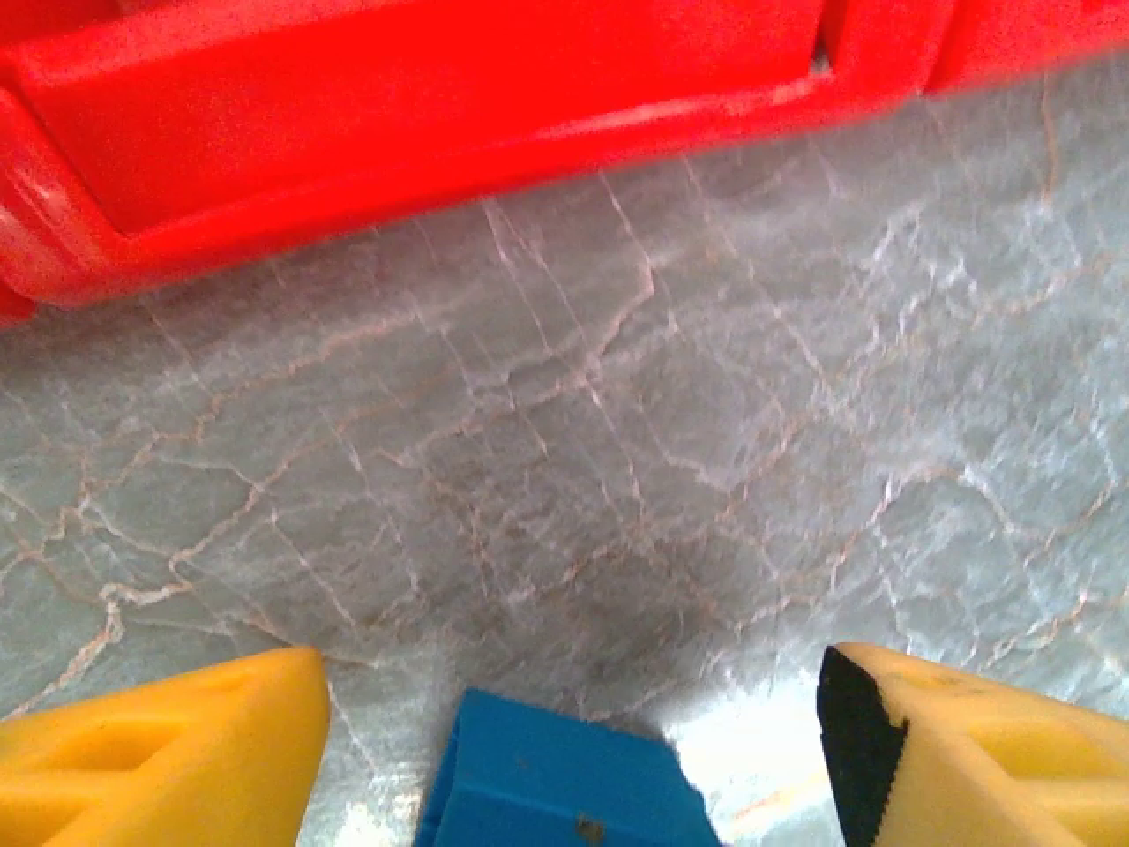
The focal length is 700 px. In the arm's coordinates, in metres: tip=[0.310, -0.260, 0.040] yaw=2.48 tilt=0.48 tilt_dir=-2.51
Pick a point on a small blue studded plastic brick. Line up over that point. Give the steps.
Small blue studded plastic brick: at (556, 791)
Going straight down, the gripper lands at: (544, 626)
Offset right in the picture ~ -0.001 m
Offset up in the picture ~ -0.015 m
Picture right, in the arm's axes = (cos(yaw), sin(yaw)) = (cos(2.48), sin(2.48)) = (-0.789, 0.614)
Picture up, in the arm's axes = (-sin(yaw), cos(yaw)) = (-0.614, -0.789)
Move = offset right * picture right + offset up * picture up = -0.001 * (-0.789, 0.614) + (-0.015) * (-0.614, -0.789) = (0.010, 0.011) m
Goal = tip + move = (0.310, -0.260) + (0.010, 0.011) = (0.320, -0.249) m
Length of the move = sqrt(0.010**2 + 0.011**2) = 0.015 m
Lined up already (within 0.02 m)? 0.015 < 0.02, so yes
